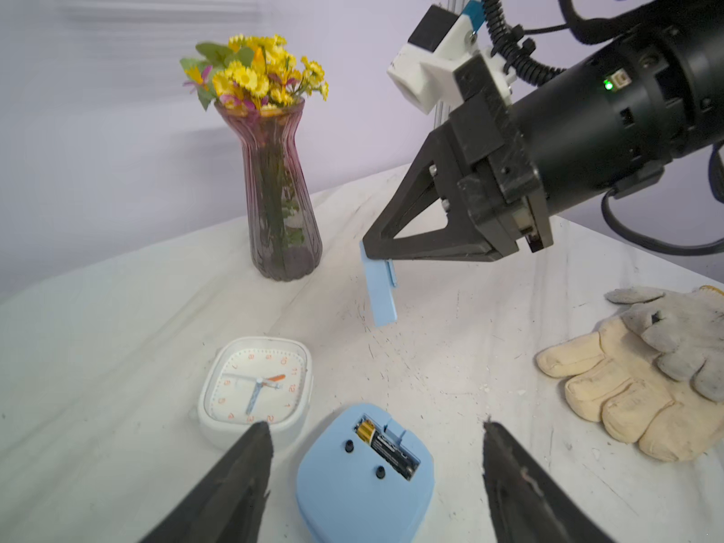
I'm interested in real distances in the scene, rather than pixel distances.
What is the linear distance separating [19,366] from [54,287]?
13.5 centimetres

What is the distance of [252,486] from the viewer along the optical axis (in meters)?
0.075

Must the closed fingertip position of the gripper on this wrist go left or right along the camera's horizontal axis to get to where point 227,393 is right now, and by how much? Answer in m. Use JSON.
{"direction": "left", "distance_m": 0.125}

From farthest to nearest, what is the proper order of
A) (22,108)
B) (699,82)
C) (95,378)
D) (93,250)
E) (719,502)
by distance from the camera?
1. (93,250)
2. (22,108)
3. (95,378)
4. (719,502)
5. (699,82)

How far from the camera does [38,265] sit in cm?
46.9

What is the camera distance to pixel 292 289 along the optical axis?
0.437 m

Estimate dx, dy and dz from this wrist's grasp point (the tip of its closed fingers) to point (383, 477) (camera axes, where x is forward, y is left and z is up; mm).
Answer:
(127, -10, -91)

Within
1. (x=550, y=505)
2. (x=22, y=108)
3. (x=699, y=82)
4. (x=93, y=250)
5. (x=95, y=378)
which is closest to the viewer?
(x=550, y=505)

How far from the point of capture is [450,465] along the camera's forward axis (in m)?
0.263

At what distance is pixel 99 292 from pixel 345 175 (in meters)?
0.486

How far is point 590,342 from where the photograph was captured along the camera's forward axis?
0.343m

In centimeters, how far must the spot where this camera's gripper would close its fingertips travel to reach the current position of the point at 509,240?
10.5

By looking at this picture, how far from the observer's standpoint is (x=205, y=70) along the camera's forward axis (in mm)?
319

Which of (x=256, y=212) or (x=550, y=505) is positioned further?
(x=256, y=212)

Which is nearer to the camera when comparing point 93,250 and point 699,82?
point 699,82

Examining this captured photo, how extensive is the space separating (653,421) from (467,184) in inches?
12.58

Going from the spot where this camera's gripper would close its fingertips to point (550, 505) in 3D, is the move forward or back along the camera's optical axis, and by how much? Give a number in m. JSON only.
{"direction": "back", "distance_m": 0.032}

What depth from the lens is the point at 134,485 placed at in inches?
10.32

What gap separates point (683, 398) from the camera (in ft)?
0.945

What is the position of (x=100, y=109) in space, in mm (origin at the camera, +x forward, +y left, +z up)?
(432, 353, 206)

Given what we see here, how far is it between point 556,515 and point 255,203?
396mm

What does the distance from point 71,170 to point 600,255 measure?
31.82 inches

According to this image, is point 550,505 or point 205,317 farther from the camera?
point 205,317

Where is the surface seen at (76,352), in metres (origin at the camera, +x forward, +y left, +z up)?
(0.364, 0.320, -0.085)

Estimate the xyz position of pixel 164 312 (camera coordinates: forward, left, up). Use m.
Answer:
(0.408, 0.252, -0.049)

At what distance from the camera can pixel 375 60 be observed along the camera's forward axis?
635mm

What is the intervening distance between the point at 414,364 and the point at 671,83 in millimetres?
290
